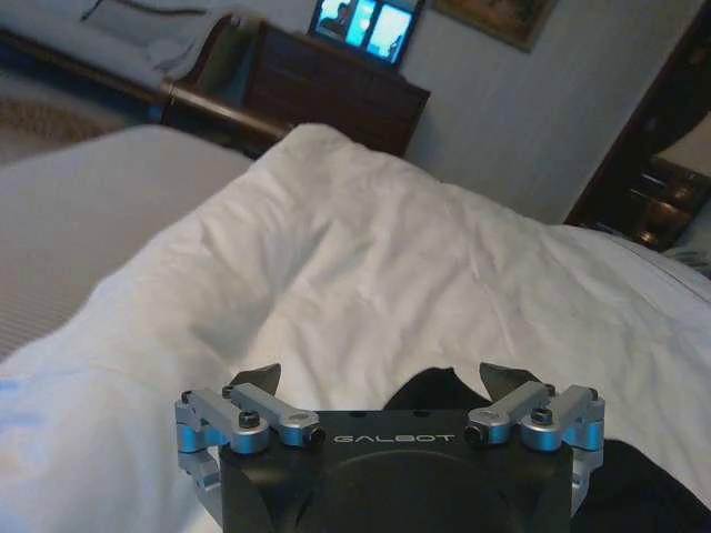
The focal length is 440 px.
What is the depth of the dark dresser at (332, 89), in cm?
287.8
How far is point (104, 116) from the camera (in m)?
2.714
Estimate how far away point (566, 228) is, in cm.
170.9
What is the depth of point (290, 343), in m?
0.450
